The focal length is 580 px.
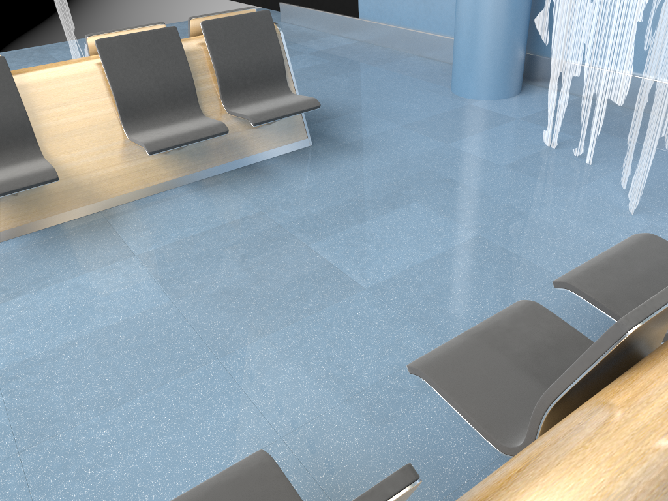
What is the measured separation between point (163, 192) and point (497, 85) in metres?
2.80

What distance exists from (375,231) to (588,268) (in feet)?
4.20

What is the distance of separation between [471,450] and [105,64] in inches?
112

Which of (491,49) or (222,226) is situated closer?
(222,226)

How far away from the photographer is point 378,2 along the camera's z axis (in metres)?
6.37

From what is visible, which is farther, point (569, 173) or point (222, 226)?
point (569, 173)

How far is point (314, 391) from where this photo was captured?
2.12 metres

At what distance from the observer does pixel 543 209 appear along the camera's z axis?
10.4 feet

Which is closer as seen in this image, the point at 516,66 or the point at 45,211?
the point at 45,211

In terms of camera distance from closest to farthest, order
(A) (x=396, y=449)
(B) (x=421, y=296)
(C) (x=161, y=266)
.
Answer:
(A) (x=396, y=449) < (B) (x=421, y=296) < (C) (x=161, y=266)

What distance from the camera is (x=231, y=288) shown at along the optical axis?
2.69 m

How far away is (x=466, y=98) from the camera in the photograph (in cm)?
484

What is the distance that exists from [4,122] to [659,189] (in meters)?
3.63

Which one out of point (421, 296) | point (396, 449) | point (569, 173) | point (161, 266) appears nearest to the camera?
point (396, 449)

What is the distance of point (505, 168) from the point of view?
3630 millimetres

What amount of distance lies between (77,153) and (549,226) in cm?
266

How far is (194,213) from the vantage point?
3.35 m

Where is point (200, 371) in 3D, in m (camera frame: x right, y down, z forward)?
(-0.52, 0.47, 2.23)

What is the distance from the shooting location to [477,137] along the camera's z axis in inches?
161

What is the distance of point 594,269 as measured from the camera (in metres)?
1.96

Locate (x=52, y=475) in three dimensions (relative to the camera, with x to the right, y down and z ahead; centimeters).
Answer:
(-91, 73, 186)

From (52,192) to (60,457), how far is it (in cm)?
184

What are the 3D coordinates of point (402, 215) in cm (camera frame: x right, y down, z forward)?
(38, -19, 319)
